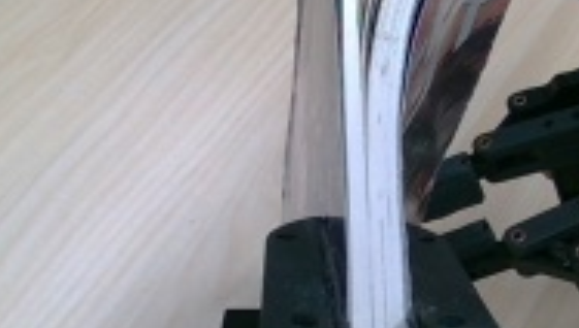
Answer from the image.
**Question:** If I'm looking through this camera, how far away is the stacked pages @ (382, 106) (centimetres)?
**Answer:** Roughly 9.6 centimetres.

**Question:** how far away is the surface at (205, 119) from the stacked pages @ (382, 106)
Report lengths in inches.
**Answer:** About 12.0 inches, straight-line.

